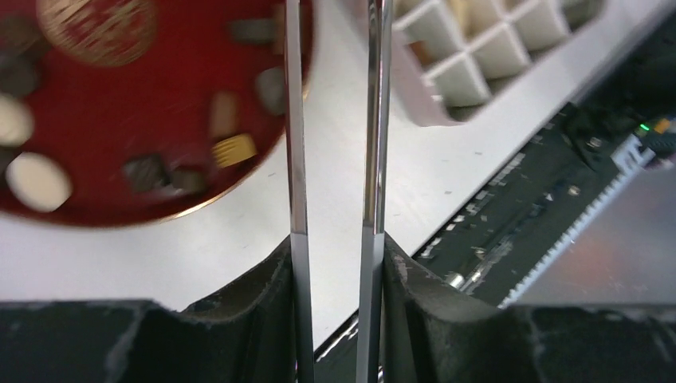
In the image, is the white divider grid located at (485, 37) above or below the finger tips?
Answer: Above.
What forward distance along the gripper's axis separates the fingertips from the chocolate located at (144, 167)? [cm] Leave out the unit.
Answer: 9.4
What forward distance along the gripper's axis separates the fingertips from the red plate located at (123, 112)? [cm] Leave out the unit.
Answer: 12.9
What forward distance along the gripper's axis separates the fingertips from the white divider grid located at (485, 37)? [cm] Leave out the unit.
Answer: 18.0
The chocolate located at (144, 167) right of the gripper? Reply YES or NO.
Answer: NO.
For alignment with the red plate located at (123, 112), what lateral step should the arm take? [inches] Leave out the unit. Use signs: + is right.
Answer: -6.4
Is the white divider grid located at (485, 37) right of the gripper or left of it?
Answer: right
